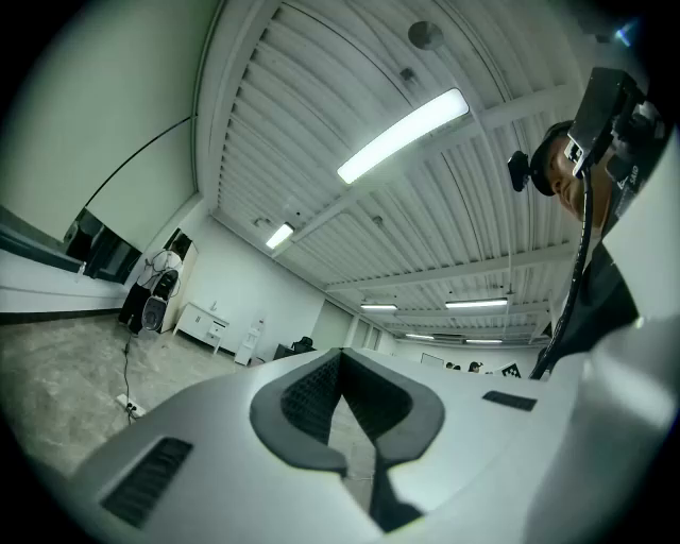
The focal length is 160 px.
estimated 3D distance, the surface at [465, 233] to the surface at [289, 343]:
4.9 metres.
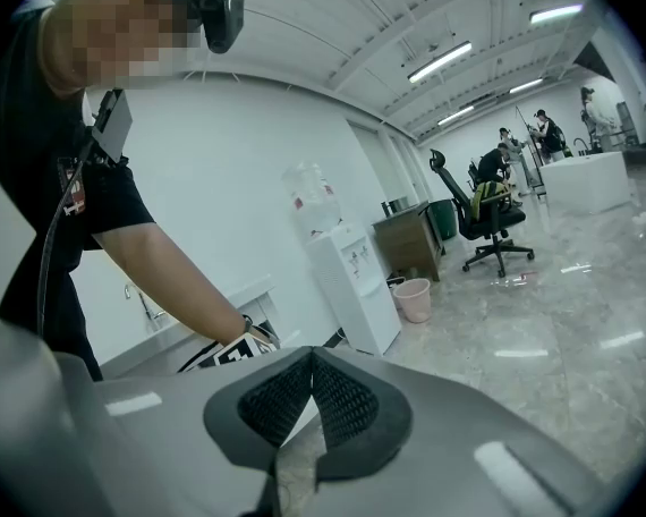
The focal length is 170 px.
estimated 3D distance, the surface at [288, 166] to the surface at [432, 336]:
1.7 metres.
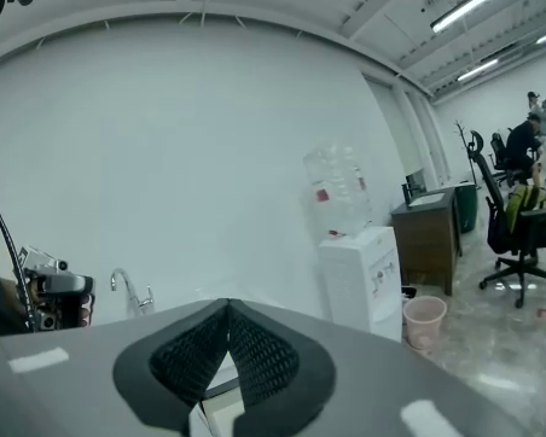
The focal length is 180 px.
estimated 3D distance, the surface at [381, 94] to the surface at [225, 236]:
3.4 metres.
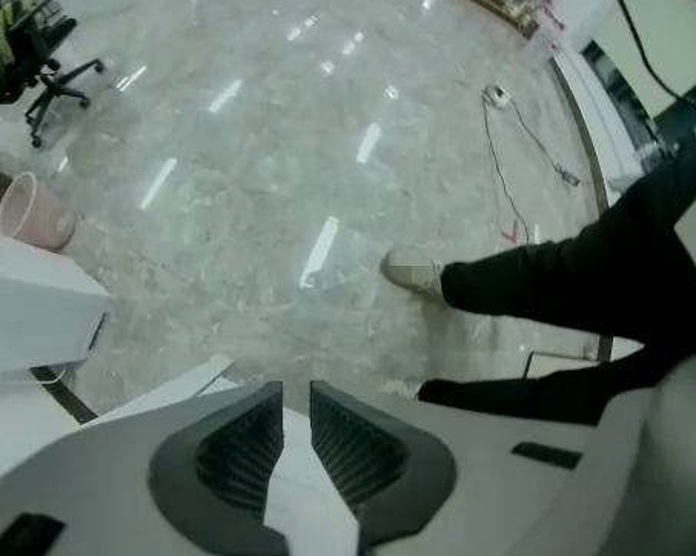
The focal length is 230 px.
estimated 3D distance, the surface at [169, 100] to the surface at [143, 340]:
1.1 metres.
